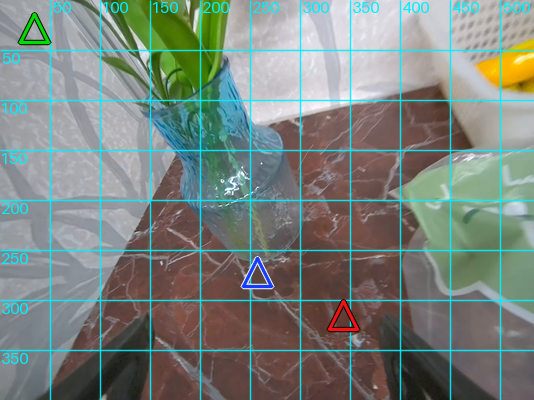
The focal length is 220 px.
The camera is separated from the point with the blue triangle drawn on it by 279 mm.
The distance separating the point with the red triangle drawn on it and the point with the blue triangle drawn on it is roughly 107 mm.
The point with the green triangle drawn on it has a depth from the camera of 337 mm.
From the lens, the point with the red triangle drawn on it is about 221 mm away.
